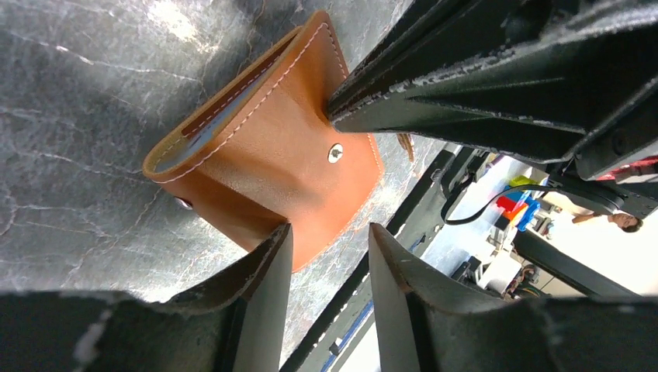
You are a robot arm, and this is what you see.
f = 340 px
1. Estimate the distance between the camera and the spot at (x=420, y=155). Answer in centimeters. Roughly is fine.
26 centimetres
2. which one is more distant the spot at (x=590, y=222) or the spot at (x=226, y=194)
the spot at (x=590, y=222)
3. Please identify which of the spot at (x=306, y=349) and the spot at (x=219, y=153) is nearest the camera.
the spot at (x=219, y=153)
4. Give me the range from the camera to the spot at (x=590, y=248). Answer in centimeters. Roughly is fine.
359 centimetres
5. Distance of the spot at (x=307, y=17) from the lens? Answer in centimeters. Roughly is fine.
12 centimetres
